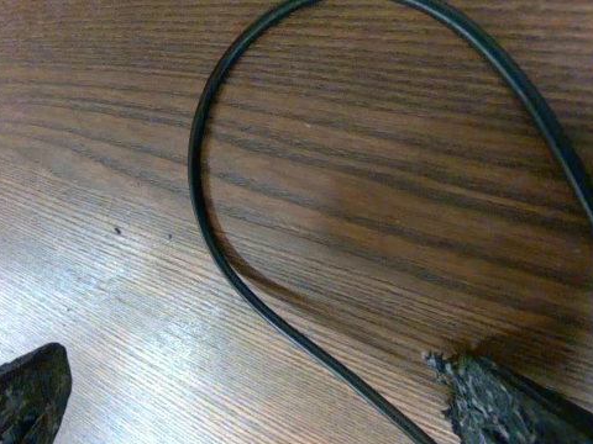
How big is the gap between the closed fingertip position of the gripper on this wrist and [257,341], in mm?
34

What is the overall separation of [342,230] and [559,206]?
4.8 centimetres

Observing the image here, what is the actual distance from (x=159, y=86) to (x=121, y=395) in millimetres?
128

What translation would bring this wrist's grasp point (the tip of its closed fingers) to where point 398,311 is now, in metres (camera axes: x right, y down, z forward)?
(0.034, -0.011, 0.012)

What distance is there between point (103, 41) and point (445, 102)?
0.384 feet

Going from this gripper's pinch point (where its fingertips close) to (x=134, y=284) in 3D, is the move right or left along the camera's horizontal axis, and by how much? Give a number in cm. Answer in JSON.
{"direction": "left", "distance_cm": 5.5}

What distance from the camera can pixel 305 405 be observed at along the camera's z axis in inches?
4.90

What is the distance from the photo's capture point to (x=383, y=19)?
0.10 metres

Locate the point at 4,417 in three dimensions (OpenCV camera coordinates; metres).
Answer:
(-0.052, 0.035, 0.068)

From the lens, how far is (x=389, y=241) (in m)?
0.10

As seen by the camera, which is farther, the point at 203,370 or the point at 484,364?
the point at 203,370

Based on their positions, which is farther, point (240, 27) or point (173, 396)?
point (173, 396)

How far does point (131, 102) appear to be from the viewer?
13.5cm

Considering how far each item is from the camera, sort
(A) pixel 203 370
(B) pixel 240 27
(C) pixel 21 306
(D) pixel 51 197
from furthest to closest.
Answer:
1. (C) pixel 21 306
2. (D) pixel 51 197
3. (A) pixel 203 370
4. (B) pixel 240 27

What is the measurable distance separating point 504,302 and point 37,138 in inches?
7.08

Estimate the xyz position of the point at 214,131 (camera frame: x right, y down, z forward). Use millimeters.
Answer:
(-25, -28, 122)

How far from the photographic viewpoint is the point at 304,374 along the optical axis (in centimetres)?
12.3

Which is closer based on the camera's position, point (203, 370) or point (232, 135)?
point (232, 135)

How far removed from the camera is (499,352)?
0.320ft

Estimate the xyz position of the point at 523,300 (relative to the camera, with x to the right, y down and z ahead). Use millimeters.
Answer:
(51, 18, 94)

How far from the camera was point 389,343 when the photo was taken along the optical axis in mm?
109

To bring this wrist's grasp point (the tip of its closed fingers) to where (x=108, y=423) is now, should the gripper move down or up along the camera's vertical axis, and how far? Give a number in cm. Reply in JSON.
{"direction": "down", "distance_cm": 5.6}

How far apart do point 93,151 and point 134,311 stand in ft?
0.21

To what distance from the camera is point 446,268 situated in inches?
3.92

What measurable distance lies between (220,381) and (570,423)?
104 mm

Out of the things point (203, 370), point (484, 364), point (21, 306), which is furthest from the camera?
point (21, 306)

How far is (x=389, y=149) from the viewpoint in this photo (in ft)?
0.33
